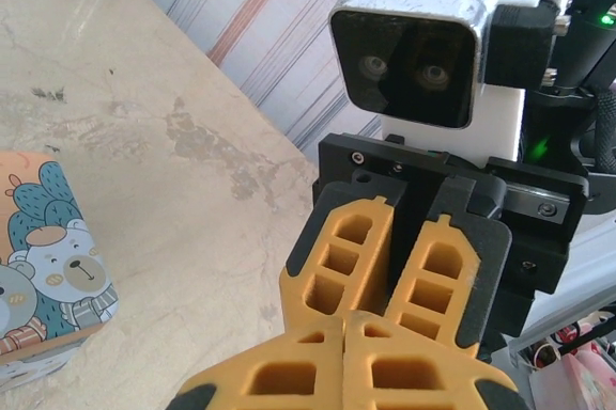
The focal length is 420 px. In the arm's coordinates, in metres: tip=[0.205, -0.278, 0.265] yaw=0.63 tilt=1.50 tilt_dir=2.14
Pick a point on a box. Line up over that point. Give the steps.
Box: at (58, 295)
Spot straight below the gripper: below the picture
Offset right in the picture ~ -0.058 m
Offset up in the picture ~ 0.098 m
Picture right, in the arm's axes = (cos(yaw), sin(yaw)) = (cos(0.63), sin(0.63)) = (0.808, 0.589)
Picture up, in the arm's axes = (-sin(yaw), cos(yaw)) = (-0.589, 0.808)
Move = offset right * picture right + offset up * picture up = -0.058 * (0.808, 0.589) + 0.098 * (-0.589, 0.808) = (-0.105, 0.045) m
Target = tip + move = (0.205, -0.278) + (-0.105, 0.045) = (0.100, -0.233) m
Length of the move = sqrt((-0.105)**2 + 0.045**2) = 0.114 m
Already lined up (within 0.02 m)? 0.114 >= 0.02, so no
